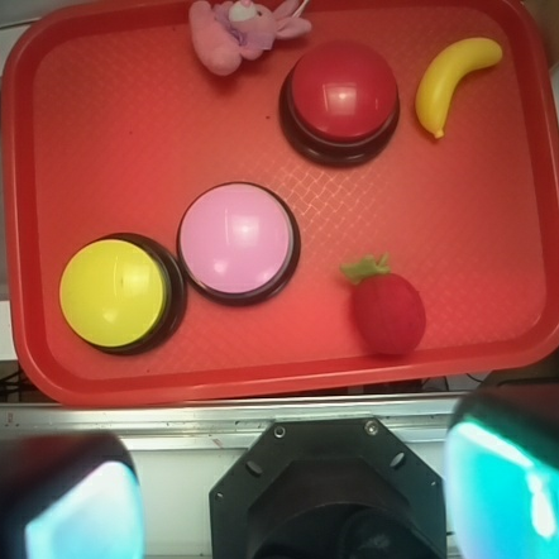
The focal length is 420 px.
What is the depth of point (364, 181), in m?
0.309
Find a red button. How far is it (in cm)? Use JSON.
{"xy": [344, 82], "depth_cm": 26.8}
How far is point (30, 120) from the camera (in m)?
0.302
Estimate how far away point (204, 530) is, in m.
0.284
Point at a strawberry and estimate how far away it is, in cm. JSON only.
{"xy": [386, 304], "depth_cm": 27.1}
